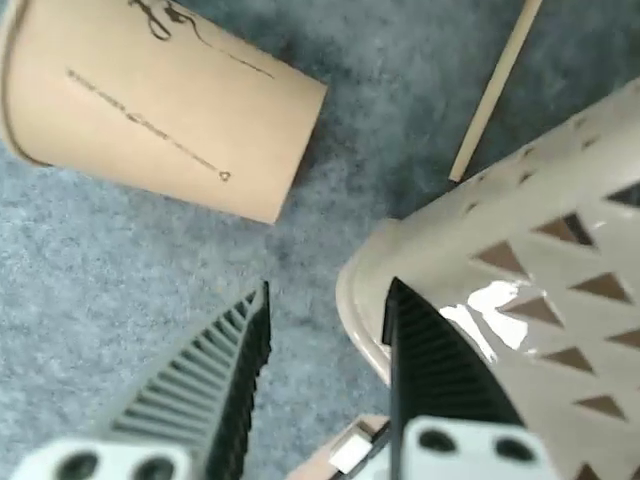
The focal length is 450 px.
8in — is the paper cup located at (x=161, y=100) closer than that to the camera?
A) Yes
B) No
A) Yes
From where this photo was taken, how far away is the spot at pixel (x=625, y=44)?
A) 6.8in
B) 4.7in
A) 6.8in
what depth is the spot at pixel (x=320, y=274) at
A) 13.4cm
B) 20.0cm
B) 20.0cm
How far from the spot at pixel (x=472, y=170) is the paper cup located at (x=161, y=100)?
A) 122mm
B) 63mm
A) 122mm
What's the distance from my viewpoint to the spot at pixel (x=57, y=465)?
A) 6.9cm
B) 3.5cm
A) 6.9cm
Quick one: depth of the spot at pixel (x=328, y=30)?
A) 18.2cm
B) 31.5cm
A) 18.2cm
